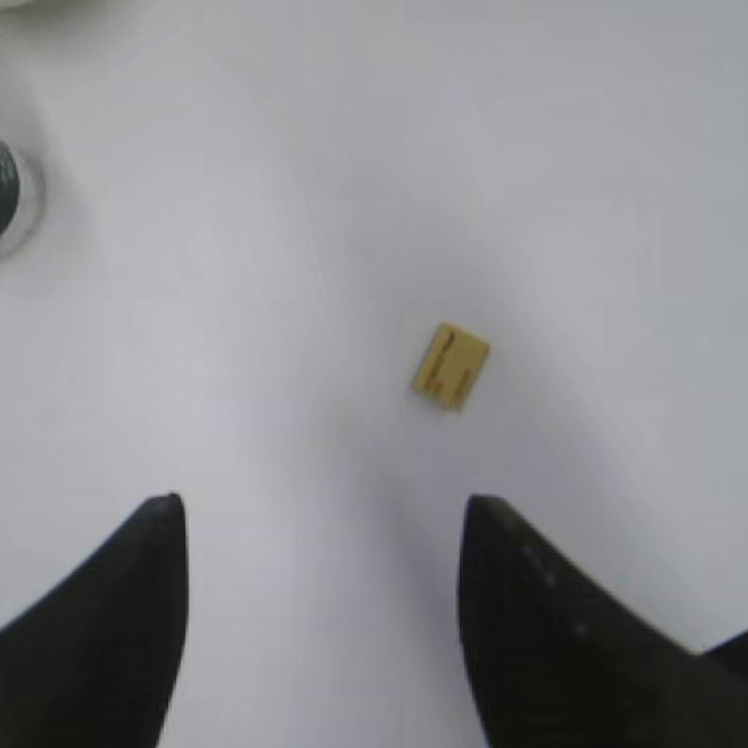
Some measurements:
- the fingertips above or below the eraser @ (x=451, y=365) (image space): below
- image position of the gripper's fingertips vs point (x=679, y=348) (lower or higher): lower
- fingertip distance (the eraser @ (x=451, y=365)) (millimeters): 199
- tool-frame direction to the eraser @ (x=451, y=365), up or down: down
